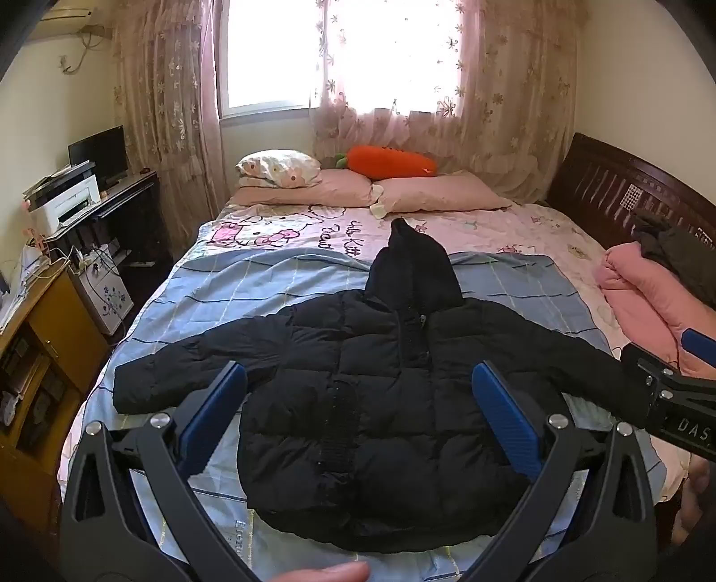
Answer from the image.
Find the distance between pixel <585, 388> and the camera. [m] 0.41 m.
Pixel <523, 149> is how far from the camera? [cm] 131 cm.
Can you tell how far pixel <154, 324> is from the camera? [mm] 576 mm.
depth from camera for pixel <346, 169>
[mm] 1354 mm.
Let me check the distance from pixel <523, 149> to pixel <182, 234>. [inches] 88 in.
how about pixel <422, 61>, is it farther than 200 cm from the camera No.
